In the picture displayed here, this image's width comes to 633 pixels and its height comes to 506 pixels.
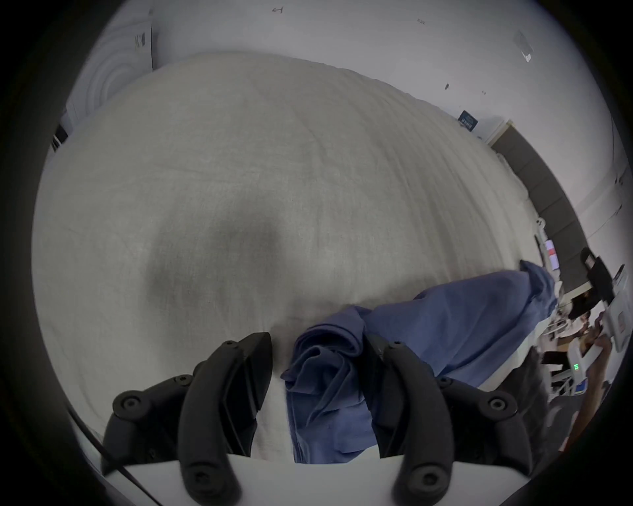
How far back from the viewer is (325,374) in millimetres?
96

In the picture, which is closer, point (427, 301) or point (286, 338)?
point (286, 338)

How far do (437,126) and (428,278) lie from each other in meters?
0.58

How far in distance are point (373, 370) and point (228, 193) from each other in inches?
6.03

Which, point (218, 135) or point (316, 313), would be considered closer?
point (316, 313)

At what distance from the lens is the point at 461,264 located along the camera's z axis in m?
0.17

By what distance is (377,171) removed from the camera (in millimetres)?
190

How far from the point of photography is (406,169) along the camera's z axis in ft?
0.70

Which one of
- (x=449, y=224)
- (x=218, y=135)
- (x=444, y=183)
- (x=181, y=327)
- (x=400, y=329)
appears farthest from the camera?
(x=444, y=183)

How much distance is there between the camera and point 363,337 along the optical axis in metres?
0.10

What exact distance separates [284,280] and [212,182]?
0.326ft

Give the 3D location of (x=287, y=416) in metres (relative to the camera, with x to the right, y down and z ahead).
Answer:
(-0.018, 0.101, 0.086)

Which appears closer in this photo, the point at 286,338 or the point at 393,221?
the point at 286,338

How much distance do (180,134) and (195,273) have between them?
17.0 cm

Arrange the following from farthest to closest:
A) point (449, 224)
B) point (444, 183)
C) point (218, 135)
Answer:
point (444, 183) > point (449, 224) > point (218, 135)

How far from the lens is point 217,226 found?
117 millimetres

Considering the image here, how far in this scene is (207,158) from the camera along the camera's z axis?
138 mm

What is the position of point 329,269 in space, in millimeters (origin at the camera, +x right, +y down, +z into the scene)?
(8, 11, 128)

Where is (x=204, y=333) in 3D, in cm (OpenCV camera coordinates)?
(-6.5, 4.7, 9.0)

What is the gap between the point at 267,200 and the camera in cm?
13.6

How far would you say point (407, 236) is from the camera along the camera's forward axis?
16.3 cm

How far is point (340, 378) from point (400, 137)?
0.34 m

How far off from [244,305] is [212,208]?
0.247ft
